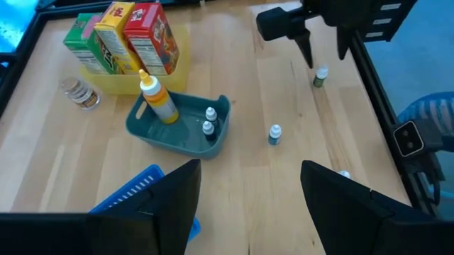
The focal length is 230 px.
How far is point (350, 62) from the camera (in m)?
0.444
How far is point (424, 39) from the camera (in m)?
1.478
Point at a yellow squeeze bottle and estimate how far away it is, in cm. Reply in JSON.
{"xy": [157, 99], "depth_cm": 35.2}
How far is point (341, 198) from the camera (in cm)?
7.4
